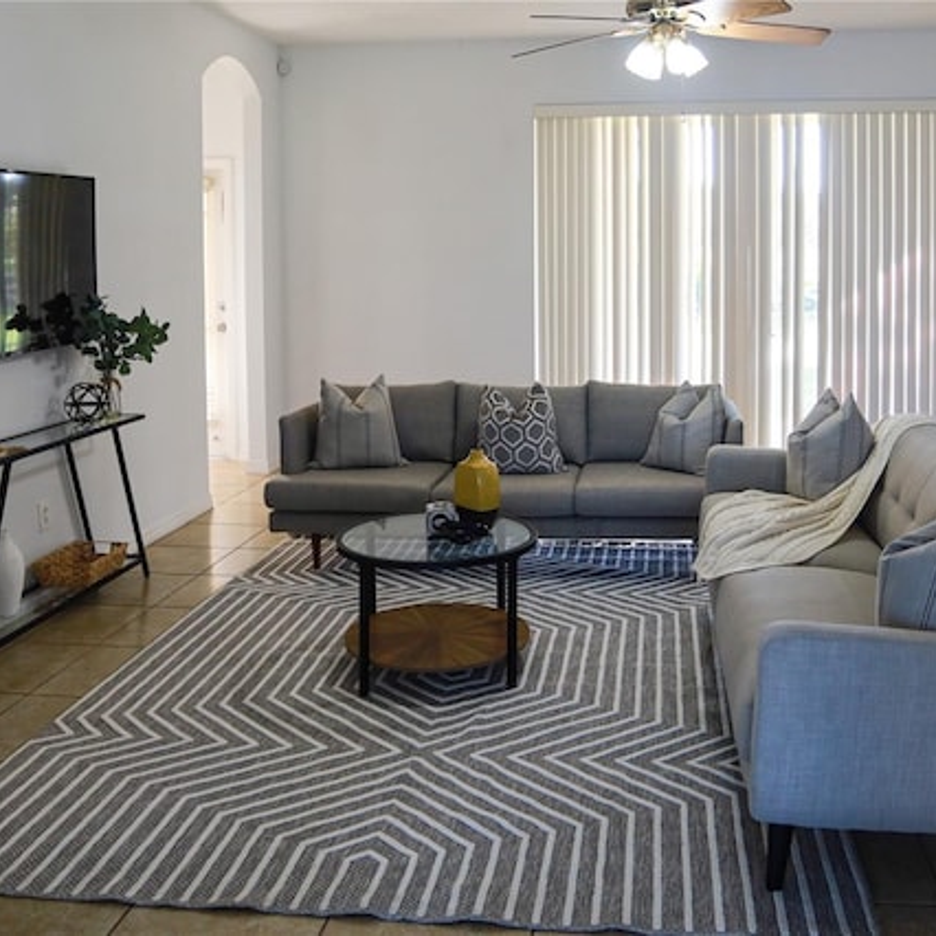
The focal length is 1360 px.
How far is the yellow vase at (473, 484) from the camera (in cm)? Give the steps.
Edges: (477, 447), (477, 530)
Physical size ≈ 28.9 cm
Apparent size = 530 - 447 = 83 px
Depth = focal length × physical size / apparent size = 1360 × 28.9 / 83 = 473.5 cm
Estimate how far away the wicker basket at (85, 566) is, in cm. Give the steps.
Edges: (35, 582), (127, 545)
Physical size ≈ 39.6 cm
Apparent size = √((127 - 35)² + (582 - 545)²) = 99 px
Depth = focal length × physical size / apparent size = 1360 × 39.6 / 99 = 544.0 cm
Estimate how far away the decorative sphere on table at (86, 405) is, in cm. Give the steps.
Edges: (63, 403), (110, 403)
Physical size ≈ 19.5 cm
Apparent size = 110 - 63 = 47 px
Depth = focal length × physical size / apparent size = 1360 × 19.5 / 47 = 564.3 cm
